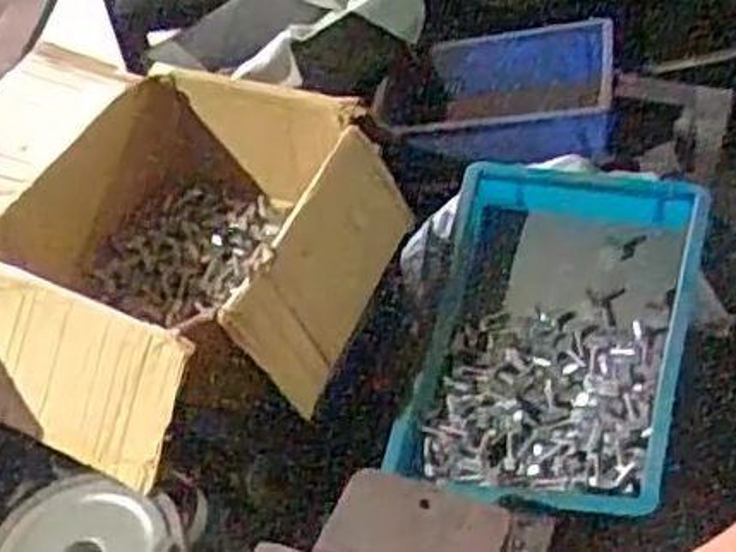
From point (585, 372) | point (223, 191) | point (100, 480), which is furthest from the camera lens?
point (223, 191)

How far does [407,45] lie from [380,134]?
0.804 feet

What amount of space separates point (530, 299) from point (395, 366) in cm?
16.1

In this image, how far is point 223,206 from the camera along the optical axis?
3.756 feet

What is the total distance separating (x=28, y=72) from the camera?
1.106m

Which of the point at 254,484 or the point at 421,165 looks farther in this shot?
the point at 421,165

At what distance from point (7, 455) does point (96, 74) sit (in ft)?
1.435

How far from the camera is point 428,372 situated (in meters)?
1.016

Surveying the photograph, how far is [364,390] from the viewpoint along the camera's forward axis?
0.997m

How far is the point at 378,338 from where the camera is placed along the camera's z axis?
1020 mm

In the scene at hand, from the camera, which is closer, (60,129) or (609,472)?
(609,472)

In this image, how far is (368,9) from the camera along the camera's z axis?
1.310 meters

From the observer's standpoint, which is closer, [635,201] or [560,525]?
[560,525]

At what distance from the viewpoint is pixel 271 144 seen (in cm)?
110.6

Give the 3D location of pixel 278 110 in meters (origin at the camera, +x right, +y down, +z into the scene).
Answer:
(-0.094, -0.175, 1.071)

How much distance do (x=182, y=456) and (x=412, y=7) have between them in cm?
70.7

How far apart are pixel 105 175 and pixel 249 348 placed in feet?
1.043

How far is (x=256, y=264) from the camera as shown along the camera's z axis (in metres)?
0.891

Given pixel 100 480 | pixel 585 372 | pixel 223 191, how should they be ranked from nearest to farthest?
pixel 100 480, pixel 585 372, pixel 223 191

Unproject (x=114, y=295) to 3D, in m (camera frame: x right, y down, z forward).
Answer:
(-0.272, 0.021, 1.089)

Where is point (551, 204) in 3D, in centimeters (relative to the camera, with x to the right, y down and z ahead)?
(19.9, -7.7, 109.3)

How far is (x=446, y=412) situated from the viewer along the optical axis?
0.986 m

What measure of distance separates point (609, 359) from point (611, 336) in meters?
0.031
